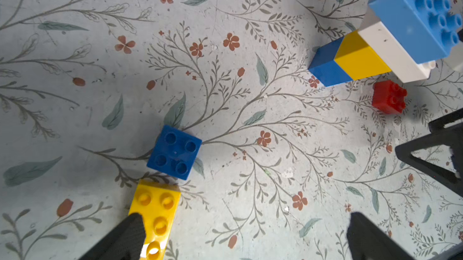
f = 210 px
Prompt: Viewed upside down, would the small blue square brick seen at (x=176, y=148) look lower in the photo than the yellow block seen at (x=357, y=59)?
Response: No.

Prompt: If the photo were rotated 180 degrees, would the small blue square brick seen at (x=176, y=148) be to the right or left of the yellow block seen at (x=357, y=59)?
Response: Right.

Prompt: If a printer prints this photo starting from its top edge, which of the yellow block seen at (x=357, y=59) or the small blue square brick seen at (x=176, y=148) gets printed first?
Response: The yellow block.

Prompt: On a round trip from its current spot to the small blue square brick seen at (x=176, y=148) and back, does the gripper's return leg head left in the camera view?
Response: No.

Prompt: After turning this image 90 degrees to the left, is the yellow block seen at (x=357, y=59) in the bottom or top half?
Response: Top.

